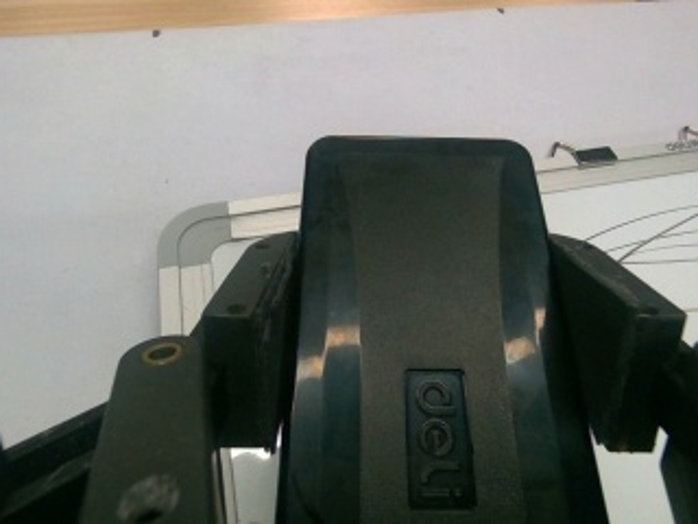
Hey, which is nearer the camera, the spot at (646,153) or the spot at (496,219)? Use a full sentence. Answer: Comparing the spot at (646,153) and the spot at (496,219), the smaller distance from the camera belongs to the spot at (496,219).
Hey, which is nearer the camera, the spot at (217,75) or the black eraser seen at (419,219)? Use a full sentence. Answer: Comparing the spot at (217,75) and the black eraser seen at (419,219), the smaller distance from the camera belongs to the black eraser seen at (419,219).
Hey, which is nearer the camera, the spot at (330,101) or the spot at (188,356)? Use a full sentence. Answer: Comparing the spot at (330,101) and the spot at (188,356), the smaller distance from the camera belongs to the spot at (188,356).
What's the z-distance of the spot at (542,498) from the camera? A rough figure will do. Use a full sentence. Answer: The distance between the lens and the spot at (542,498) is 63 mm.
